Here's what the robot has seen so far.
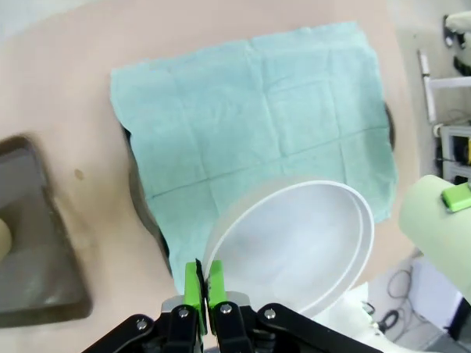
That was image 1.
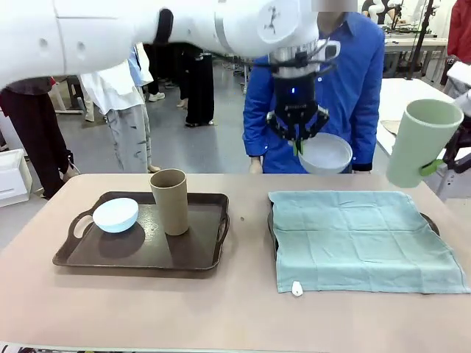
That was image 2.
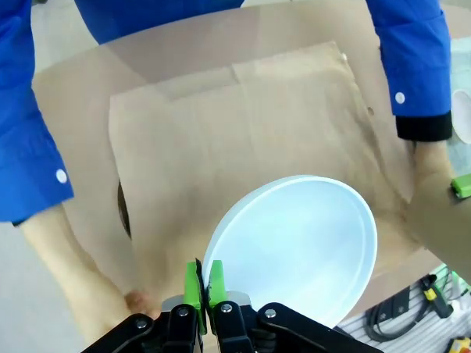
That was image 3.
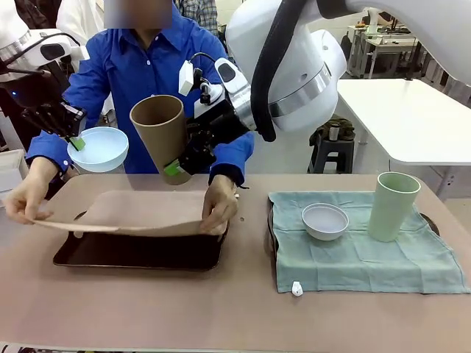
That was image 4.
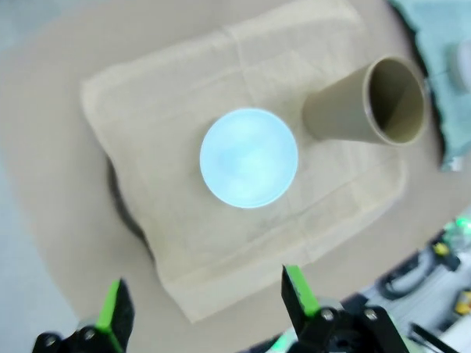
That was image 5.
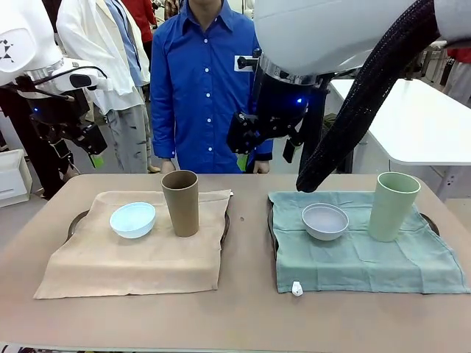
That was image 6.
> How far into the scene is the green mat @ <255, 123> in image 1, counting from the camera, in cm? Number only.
39.0
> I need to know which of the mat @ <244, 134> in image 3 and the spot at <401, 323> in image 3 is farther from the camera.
spot at <401, 323> in image 3
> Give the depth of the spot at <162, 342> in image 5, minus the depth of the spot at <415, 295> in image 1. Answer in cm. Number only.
-144.5
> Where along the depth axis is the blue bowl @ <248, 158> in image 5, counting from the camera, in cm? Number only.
33.1
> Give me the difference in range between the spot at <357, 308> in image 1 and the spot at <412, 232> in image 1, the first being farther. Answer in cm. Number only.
43.8
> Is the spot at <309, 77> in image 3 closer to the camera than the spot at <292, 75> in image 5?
no
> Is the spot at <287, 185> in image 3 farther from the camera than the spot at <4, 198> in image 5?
no
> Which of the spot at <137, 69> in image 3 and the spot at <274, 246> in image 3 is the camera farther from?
spot at <137, 69> in image 3
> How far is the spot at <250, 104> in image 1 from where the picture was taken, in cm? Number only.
38.3
